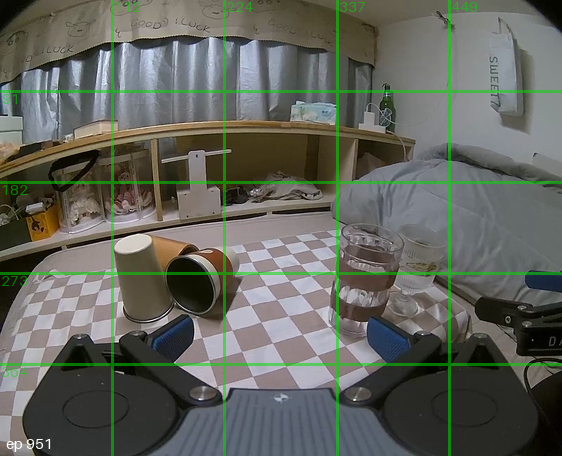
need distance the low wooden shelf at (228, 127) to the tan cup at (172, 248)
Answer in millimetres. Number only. 485
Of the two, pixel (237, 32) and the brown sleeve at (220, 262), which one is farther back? pixel (237, 32)
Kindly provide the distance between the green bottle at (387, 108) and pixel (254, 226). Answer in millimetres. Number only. 879
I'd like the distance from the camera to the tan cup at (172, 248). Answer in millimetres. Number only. 371
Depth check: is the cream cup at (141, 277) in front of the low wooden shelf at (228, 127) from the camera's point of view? yes
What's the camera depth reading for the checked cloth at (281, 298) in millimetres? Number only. 390
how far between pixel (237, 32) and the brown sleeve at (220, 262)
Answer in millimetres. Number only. 1008
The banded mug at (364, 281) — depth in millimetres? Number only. 281
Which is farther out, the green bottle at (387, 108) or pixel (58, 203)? green bottle at (387, 108)
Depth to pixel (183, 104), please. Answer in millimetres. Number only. 858
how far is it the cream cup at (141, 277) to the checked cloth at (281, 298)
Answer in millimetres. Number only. 204
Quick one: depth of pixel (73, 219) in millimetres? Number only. 649
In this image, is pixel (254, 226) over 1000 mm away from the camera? no
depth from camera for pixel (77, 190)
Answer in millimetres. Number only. 633
